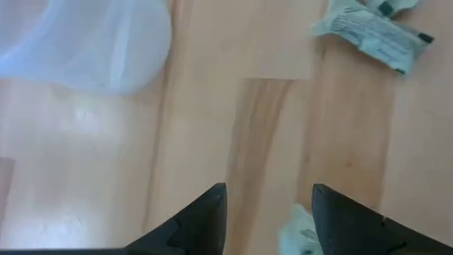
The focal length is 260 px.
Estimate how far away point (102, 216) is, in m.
0.189
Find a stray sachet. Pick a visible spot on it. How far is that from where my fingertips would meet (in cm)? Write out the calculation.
Where the fingertips would meet: pixel (270, 195), depth ≈ 11.0 cm
Stray sachet: pixel (391, 41), depth ≈ 12.9 cm
Forward = object depth − fingertip depth = 12.9 − 11.0 = 1.9 cm
Right of the fingertips ≈ 6.2 cm
Down from the fingertips ≈ -7.2 cm
Distance = √(forward² + right² + down²) = √(1.9² + 6.2² + (-7.2)²) = 9.7 cm
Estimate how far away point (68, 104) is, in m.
0.208
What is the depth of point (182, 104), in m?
0.175
